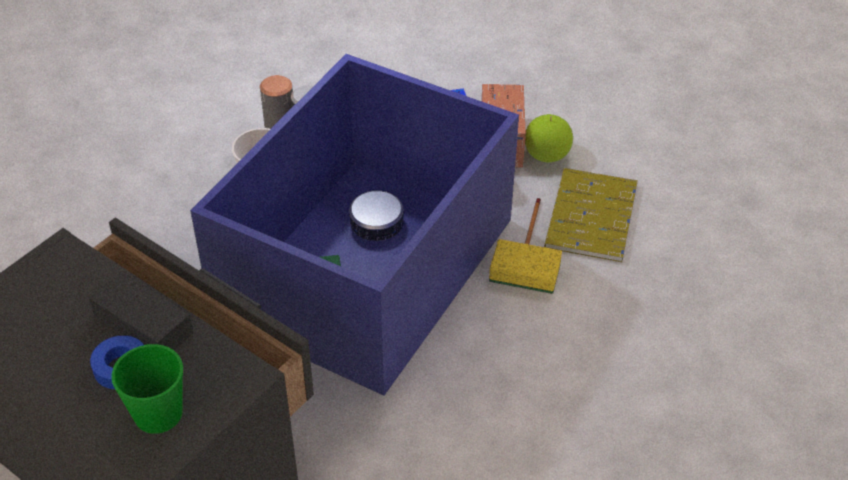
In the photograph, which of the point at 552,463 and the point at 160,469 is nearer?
the point at 160,469

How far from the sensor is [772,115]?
6.898ft

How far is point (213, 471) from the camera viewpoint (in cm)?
133.2

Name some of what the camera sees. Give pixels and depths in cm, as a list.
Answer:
- cup (150, 380): 132.1 cm
- book (591, 215): 191.1 cm

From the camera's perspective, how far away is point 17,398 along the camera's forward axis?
1.36 m

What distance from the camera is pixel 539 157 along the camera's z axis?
1.98 meters

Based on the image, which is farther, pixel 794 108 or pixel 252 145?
pixel 794 108

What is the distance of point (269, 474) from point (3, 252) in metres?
0.68

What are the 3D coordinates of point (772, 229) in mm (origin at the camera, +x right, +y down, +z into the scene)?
(556, -17, 1907)

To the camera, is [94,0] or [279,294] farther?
[94,0]

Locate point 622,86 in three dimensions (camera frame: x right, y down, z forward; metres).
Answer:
(0.358, -0.277, 2.157)

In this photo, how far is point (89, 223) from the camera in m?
1.91

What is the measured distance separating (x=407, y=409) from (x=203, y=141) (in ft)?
2.18

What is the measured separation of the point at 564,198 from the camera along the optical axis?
1938mm

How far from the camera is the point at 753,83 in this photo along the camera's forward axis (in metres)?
2.17

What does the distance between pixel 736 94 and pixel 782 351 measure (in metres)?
0.59

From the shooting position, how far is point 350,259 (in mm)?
1854

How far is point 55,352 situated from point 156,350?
16.2 cm
